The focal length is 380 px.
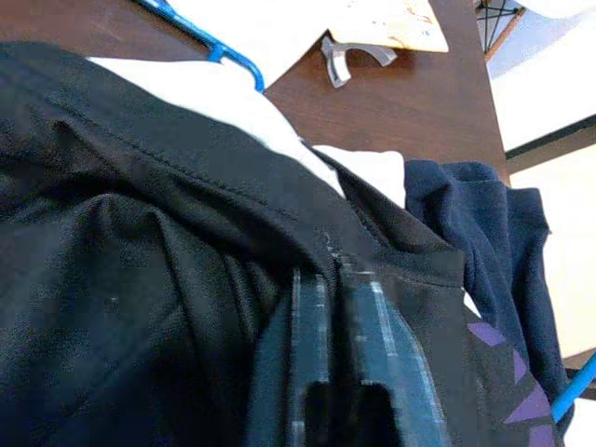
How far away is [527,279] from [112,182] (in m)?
0.278

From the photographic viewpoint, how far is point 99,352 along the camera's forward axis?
9.2 centimetres

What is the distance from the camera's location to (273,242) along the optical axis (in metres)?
0.087

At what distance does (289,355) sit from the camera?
0.064m

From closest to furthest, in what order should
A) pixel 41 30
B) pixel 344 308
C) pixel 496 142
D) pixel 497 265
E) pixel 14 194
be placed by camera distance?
pixel 344 308
pixel 14 194
pixel 41 30
pixel 497 265
pixel 496 142

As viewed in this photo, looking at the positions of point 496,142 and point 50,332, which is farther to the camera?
point 496,142

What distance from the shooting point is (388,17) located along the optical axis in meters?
0.278

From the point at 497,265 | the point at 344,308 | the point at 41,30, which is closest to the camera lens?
the point at 344,308

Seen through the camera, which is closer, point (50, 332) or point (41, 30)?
point (50, 332)

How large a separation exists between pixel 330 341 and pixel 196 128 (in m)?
0.061

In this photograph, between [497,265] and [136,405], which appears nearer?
[136,405]

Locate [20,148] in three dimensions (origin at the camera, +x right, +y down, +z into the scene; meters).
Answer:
(-0.065, -0.017, 0.088)

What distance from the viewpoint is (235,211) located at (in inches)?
3.43

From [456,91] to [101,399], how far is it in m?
0.342

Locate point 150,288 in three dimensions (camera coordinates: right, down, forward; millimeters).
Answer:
(-39, 17, 98)

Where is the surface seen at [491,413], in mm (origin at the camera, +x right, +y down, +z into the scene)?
(79, 79, 157)

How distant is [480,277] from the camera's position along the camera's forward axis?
23.8 centimetres

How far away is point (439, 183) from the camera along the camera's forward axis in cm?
25.0

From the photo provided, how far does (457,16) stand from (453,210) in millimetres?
228

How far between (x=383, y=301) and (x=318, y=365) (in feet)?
0.064

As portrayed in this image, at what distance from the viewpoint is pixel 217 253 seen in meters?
0.097

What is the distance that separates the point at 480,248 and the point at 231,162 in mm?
215

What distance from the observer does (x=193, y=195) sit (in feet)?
0.290
